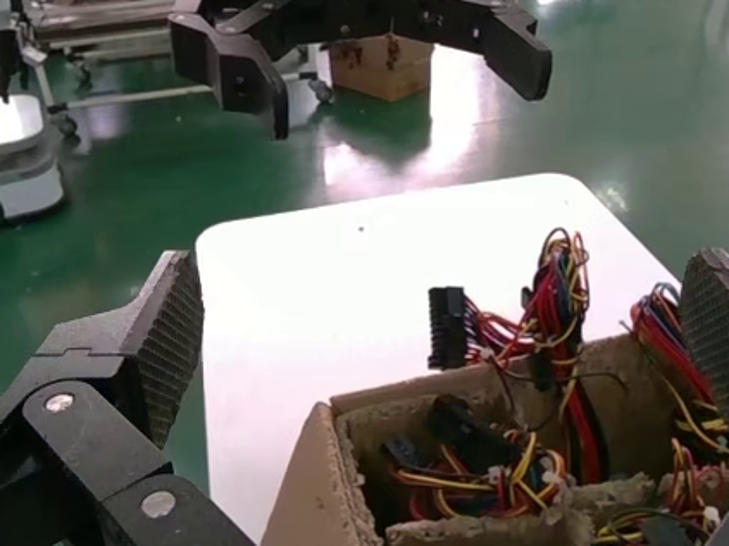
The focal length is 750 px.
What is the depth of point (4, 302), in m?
1.94
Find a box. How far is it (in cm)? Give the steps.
Position in the image: (380, 64)
Opposite edges: (331, 68), (429, 68)
Apparent size = 429 - 331 = 98 px
Real size ≈ 43.9 cm
Depth = focal length * real size / apparent size = 750 * 43.9 / 98 = 336.0 cm
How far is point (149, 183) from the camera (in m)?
2.45
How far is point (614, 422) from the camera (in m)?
0.45
